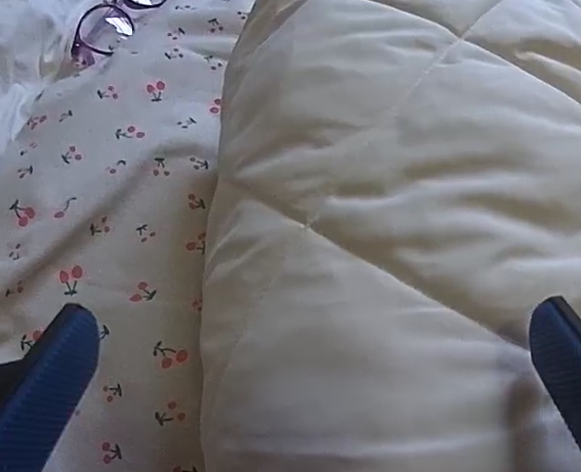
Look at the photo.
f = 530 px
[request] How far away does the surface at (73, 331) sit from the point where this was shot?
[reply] ~10.5 cm
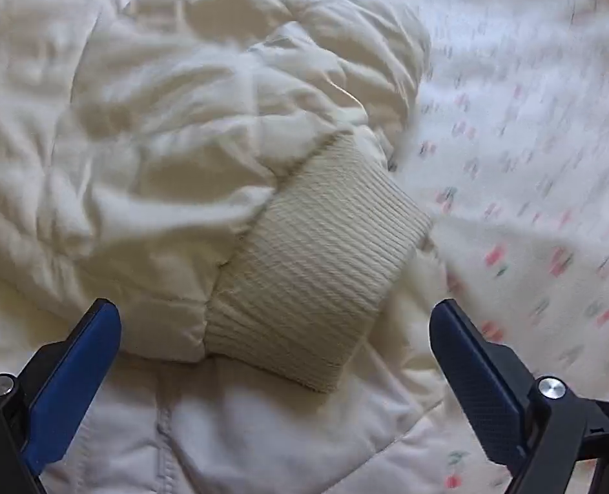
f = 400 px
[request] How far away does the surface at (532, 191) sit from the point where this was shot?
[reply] ~23.3 cm
